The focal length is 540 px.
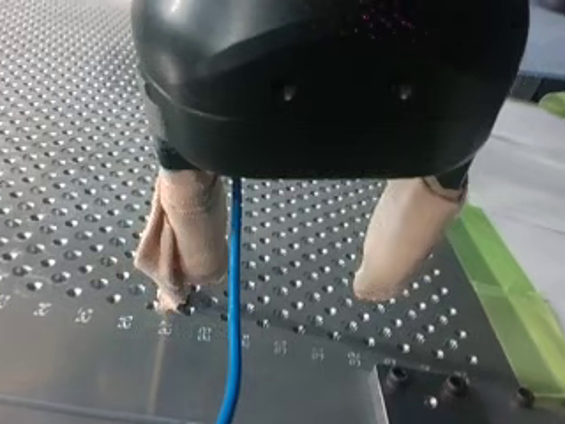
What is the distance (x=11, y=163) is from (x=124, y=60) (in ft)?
0.87

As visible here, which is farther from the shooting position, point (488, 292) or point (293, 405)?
point (488, 292)

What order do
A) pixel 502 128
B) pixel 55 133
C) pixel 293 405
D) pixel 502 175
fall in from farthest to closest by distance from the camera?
pixel 502 128 → pixel 502 175 → pixel 55 133 → pixel 293 405

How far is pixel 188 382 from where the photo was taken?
242 mm

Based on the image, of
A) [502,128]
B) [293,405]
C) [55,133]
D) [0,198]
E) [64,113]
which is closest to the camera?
[293,405]

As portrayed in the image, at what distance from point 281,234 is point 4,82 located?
0.980ft

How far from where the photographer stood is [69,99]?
18.71 inches

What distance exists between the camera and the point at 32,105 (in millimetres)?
452

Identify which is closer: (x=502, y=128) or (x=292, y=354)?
(x=292, y=354)

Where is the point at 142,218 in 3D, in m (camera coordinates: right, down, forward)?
(-0.092, 0.004, 0.348)

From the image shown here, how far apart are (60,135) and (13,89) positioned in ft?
0.31

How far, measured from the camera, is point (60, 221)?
323mm

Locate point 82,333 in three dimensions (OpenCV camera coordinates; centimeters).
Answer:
(-9.6, 5.8, 25.3)

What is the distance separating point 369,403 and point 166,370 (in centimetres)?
9.8

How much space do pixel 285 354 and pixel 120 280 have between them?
0.323 ft

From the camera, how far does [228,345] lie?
0.27 metres

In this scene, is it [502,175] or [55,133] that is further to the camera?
[502,175]

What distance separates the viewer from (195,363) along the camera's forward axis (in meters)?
0.25

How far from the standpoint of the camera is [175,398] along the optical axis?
0.766 ft

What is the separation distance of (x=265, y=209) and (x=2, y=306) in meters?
0.19

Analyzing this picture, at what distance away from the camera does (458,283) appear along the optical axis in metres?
0.37

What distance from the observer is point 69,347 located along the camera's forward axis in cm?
24.3

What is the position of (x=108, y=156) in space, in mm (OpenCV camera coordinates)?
(-132, -42, 405)
